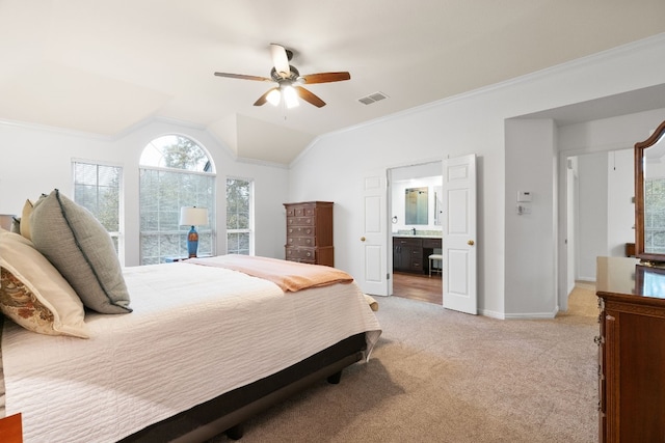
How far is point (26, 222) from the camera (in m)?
1.460
